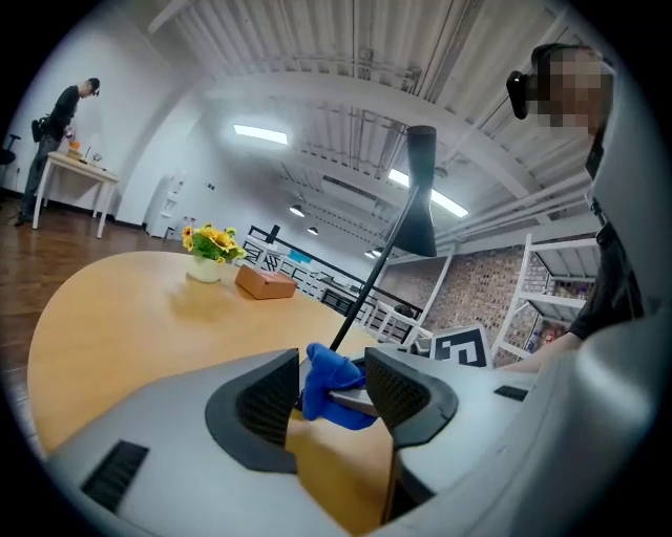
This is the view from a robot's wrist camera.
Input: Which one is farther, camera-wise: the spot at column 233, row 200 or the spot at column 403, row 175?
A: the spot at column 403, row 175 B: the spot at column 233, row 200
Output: B
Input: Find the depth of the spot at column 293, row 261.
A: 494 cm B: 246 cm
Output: B
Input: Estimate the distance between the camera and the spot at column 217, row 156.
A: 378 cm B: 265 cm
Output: B
